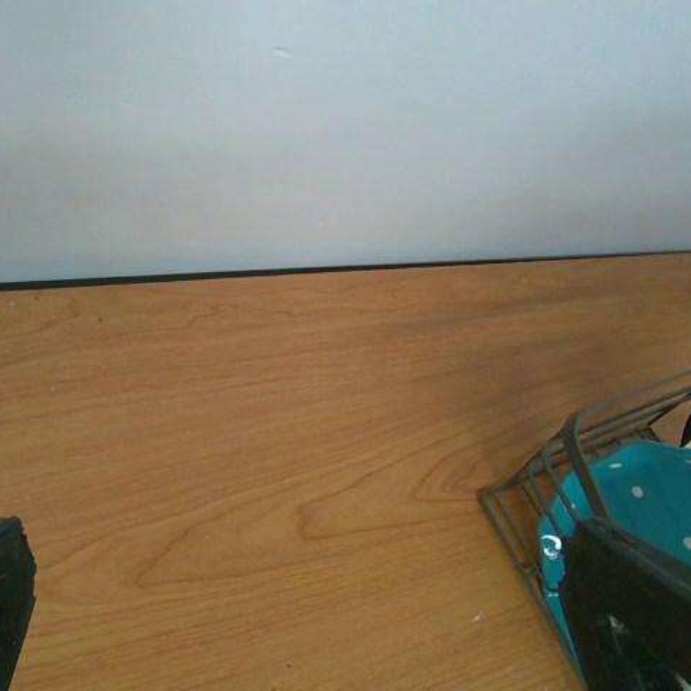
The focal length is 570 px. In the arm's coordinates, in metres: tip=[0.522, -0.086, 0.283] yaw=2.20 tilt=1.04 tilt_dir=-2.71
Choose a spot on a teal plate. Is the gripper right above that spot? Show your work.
Teal plate: at (661, 497)
Where the gripper would land: (150, 660)
Error right in the image ≈ 0.263 m
Error up in the image ≈ 0.078 m
Image right, in the arm's axes = (cos(yaw), sin(yaw)) = (cos(2.20), sin(2.20)) = (-0.589, 0.808)
Image up, in the arm's axes = (-sin(yaw), cos(yaw)) = (-0.808, -0.589)
Move = error right × image right + error up × image up = 0.263 × (-0.589, 0.808) + 0.078 × (-0.808, -0.589) = (-0.218, 0.167) m
New position = tip + move = (0.522, -0.086) + (-0.218, 0.167) = (0.304, 0.081) m
Distance to move = √((-0.218)² + 0.167²) = 0.275 m
Lined up (within 0.02 m)? 0.275 ≥ 0.02, so no
